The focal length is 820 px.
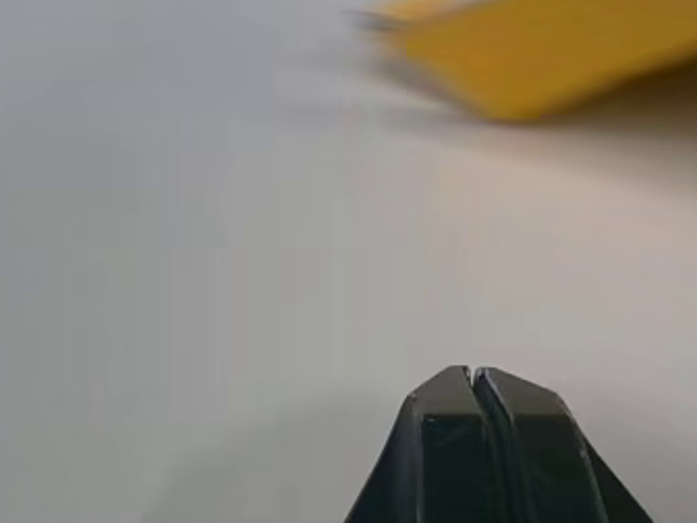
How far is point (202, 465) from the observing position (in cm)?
9.8

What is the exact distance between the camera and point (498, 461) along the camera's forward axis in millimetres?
68

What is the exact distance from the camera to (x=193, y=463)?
0.099 metres

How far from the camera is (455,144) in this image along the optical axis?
6.02 inches

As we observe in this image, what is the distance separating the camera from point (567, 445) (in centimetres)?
7.0

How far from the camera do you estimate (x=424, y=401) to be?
7.8cm

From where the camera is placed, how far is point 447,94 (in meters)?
0.167

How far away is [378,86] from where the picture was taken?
171mm
